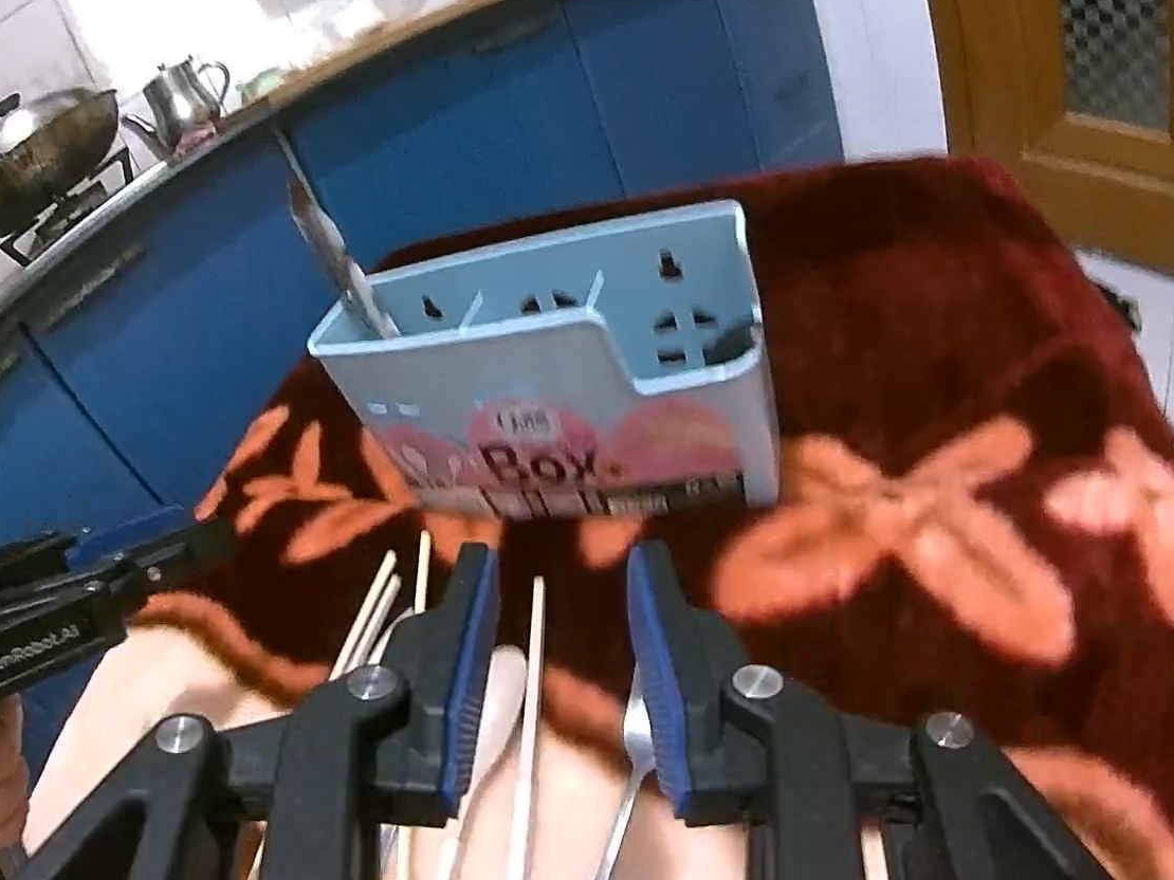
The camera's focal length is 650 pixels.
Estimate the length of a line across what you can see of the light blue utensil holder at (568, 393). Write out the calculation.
True size ≈ 12.6 cm
Edge pixels: (519, 240), (565, 516)
Size in pixels = √((565 - 519)² + (516 - 240)²) = 280 px
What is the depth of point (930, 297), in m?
0.312
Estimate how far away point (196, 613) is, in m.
0.324
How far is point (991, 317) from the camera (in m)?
0.279
